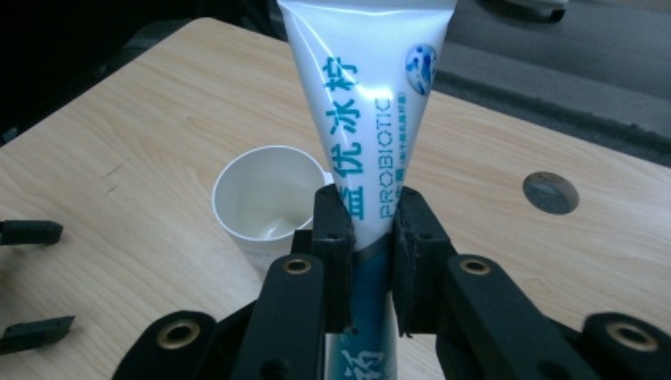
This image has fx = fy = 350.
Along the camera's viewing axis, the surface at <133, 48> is 1349 millimetres out.
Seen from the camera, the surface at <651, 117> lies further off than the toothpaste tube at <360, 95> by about 1077 millimetres.
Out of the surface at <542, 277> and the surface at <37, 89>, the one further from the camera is the surface at <37, 89>.
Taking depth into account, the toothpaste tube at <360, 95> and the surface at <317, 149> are 296 millimetres apart.
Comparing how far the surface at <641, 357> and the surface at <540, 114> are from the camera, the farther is the surface at <540, 114>.
